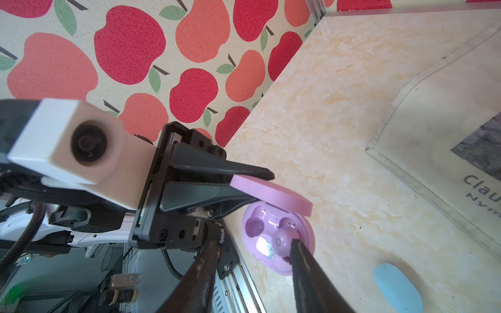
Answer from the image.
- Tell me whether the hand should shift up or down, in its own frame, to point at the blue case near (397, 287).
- The gripper should go down.
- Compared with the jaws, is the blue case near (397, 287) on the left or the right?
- Pretty sure it's right.
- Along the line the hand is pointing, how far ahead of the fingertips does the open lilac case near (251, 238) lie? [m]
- Looks like 0.026 m.
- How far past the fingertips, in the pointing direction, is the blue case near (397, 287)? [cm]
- 8.1 cm more.
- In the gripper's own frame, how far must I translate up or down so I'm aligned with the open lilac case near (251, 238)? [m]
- You'd move 0.023 m down.
